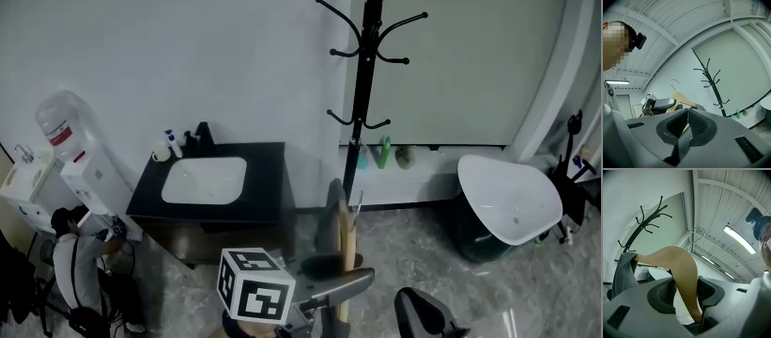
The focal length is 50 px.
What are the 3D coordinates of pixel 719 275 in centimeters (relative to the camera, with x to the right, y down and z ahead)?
(299.3, 199.7, 388.3)

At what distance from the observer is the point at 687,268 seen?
0.289 feet

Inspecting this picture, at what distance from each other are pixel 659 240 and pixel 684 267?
1410 mm

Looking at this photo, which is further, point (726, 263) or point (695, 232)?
point (726, 263)

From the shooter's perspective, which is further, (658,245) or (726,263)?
(726,263)

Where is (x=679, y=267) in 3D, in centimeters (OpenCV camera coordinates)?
(-1.3, 2.5, 9.2)

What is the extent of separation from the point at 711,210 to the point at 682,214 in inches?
35.38

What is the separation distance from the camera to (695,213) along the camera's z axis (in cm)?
129.0

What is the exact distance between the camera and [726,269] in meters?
3.284

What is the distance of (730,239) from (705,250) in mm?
2149

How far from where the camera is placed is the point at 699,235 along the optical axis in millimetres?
2287

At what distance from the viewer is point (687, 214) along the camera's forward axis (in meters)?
1.391

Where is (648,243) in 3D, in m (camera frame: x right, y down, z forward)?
(-0.883, -0.255, 0.957)

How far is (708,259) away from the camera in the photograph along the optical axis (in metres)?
3.909

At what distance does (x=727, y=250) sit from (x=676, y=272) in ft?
8.595

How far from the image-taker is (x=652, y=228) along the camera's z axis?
2.794ft

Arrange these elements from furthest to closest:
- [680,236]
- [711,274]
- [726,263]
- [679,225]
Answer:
[711,274] → [726,263] → [680,236] → [679,225]

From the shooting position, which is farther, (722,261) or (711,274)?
(711,274)

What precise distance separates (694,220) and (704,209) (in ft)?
1.725

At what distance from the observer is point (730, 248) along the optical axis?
1.870m

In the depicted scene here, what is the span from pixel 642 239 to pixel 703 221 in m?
2.003

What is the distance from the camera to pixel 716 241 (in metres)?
2.092

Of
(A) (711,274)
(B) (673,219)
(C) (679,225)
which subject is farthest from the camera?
(A) (711,274)
